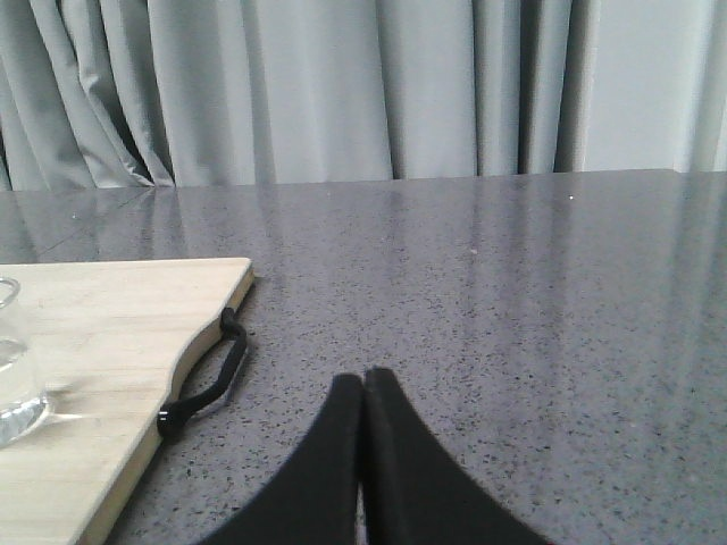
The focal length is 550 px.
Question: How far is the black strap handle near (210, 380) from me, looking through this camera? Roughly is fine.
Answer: Approx. 31 cm.

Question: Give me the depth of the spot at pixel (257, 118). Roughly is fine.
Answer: Approx. 74 cm.

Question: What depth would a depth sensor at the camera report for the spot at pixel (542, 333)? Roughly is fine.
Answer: Approx. 34 cm.

